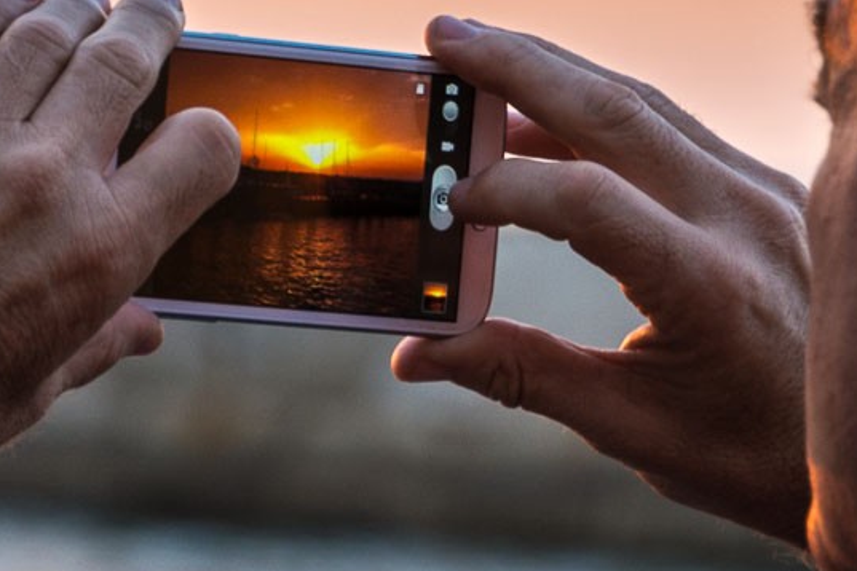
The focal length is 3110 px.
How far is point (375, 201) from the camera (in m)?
0.797
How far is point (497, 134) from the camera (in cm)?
79.0
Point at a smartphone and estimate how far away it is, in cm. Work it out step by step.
Location: (327, 190)
Endpoints: (136, 117), (497, 251)
Size in pixels = √((497 − 136)² + (251 − 117)²) = 385 px
True size ≈ 9.8 cm
Distance from the camera = focal length × true size / size in pixels = 3110 × 9.8 / 385 = 79.2 cm
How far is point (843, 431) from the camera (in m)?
0.591
